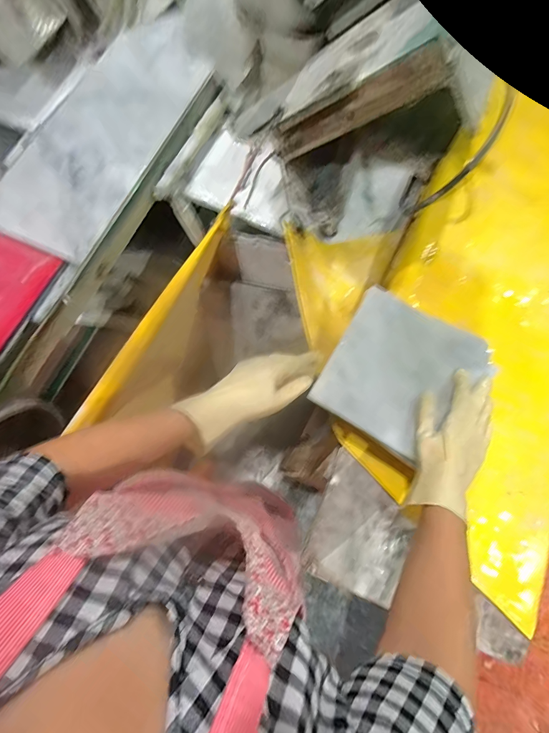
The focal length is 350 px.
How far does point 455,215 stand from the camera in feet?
2.055

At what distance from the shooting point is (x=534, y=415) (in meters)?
0.524

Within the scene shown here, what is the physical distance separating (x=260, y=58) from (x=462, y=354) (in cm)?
67.4

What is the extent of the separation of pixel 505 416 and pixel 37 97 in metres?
1.143

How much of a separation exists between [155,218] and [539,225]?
827 millimetres

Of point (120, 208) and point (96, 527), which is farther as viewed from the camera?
point (120, 208)

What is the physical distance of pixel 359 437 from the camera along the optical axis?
51.6 centimetres

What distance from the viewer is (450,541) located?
347 millimetres

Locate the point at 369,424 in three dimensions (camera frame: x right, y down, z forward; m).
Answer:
(0.128, 0.079, 0.479)

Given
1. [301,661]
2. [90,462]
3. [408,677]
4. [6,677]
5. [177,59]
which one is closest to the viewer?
[6,677]

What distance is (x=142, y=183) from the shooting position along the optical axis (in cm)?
63.2

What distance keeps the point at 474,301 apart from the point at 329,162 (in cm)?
36.7

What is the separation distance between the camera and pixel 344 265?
2.100 ft

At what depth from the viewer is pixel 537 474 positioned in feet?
1.655

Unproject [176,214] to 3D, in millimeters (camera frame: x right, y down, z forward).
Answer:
(-193, -301, 700)

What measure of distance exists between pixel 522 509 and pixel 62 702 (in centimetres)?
56.2

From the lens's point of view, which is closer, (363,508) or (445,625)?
(445,625)

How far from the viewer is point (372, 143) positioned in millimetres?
711

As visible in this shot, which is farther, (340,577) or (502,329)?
(502,329)

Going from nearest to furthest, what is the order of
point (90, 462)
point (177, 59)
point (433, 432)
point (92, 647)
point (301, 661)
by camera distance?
point (92, 647) < point (301, 661) < point (90, 462) < point (433, 432) < point (177, 59)

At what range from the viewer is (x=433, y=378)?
494 mm

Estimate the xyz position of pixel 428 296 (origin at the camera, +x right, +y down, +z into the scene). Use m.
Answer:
(0.254, -0.115, 0.584)

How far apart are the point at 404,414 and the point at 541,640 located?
38.65 inches
